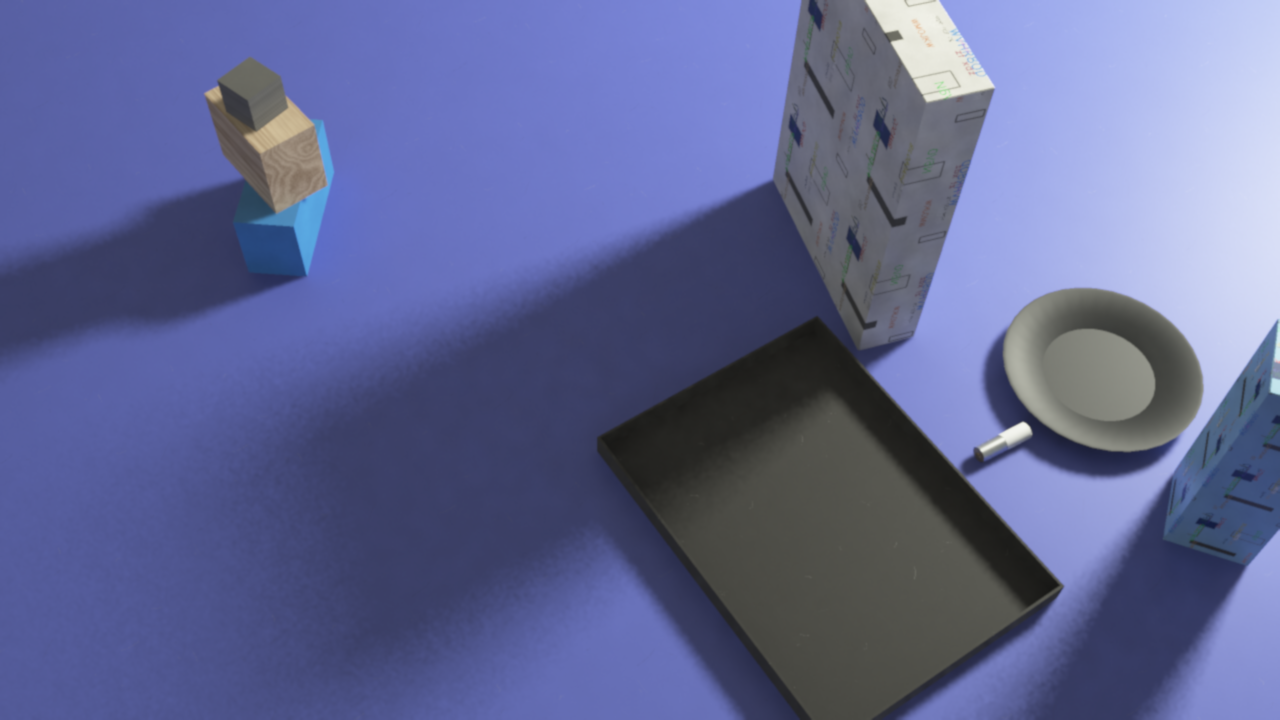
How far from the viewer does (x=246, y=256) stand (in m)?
1.219

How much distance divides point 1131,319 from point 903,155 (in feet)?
1.090

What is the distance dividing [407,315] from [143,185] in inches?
11.59

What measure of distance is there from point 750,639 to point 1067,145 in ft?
2.049

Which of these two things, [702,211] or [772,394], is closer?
[772,394]

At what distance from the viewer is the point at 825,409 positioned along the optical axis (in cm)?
117.0

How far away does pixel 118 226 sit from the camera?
1.263m

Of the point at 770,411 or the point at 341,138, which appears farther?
the point at 341,138

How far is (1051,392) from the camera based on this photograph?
3.888 feet

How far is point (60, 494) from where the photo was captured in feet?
3.627

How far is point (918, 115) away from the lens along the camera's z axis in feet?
3.220

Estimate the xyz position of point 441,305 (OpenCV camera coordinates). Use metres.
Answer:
(-0.174, -0.048, 1.224)

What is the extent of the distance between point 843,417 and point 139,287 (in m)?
0.621

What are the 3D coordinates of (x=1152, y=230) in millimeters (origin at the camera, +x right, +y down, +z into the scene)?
(476, -120, 1298)

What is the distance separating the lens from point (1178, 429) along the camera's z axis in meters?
1.154

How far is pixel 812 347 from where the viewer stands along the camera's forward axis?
3.957 ft

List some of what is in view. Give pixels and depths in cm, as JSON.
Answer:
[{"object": "battery", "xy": [1002, 442], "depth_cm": 114.4}]

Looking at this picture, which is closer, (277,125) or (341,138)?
(277,125)
